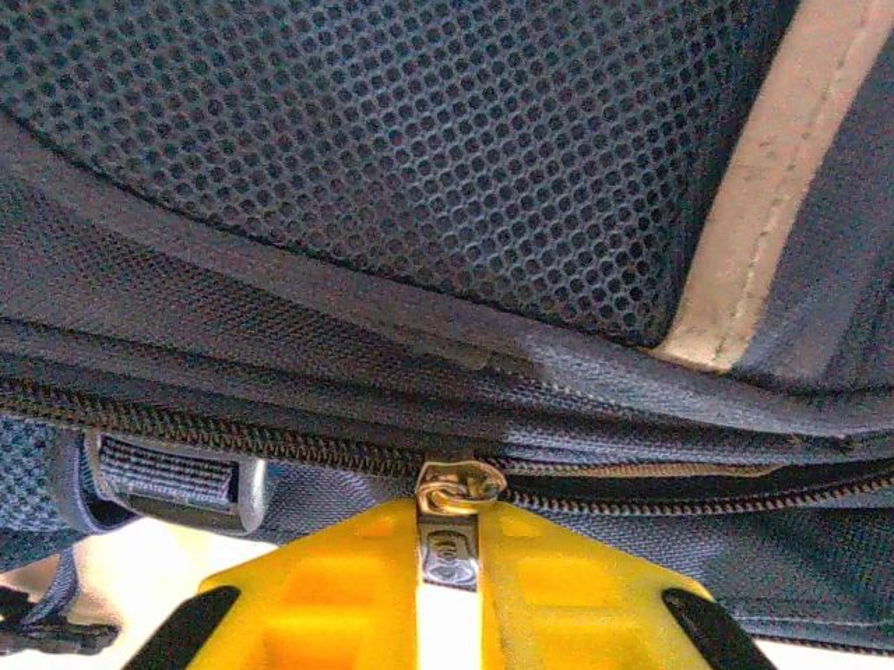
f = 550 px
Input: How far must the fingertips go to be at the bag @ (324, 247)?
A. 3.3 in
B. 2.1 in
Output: B
